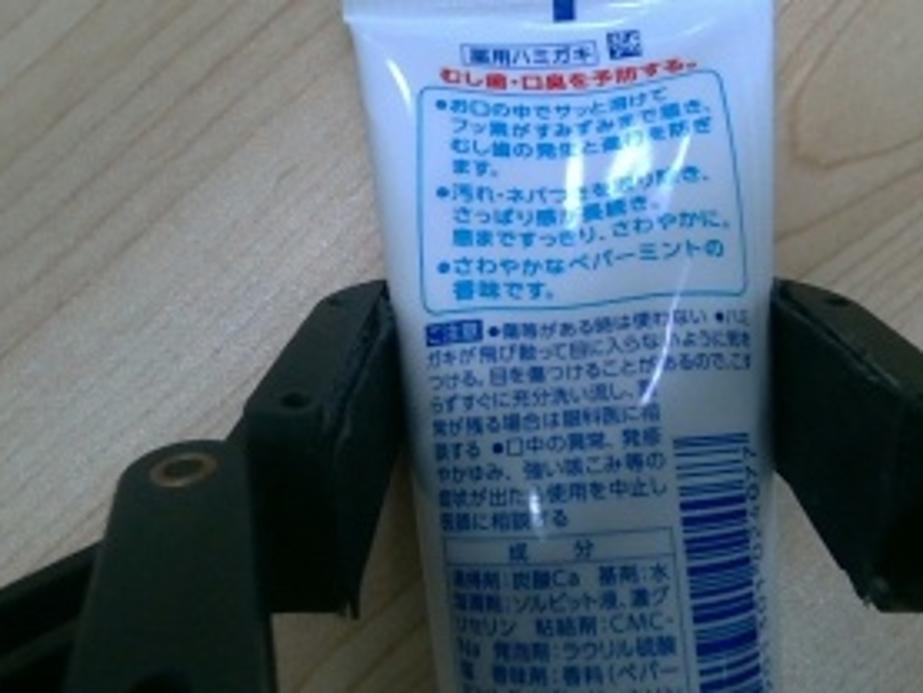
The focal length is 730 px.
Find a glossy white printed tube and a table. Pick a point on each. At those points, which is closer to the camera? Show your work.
Glossy white printed tube: pixel (581, 228), depth ≈ 8.1 cm
Table: pixel (48, 144), depth ≈ 10.9 cm
Depths: 8.1 < 10.9
Closer: glossy white printed tube
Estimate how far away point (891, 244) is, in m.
0.110
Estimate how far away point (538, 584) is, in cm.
7.8
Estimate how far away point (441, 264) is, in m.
0.082
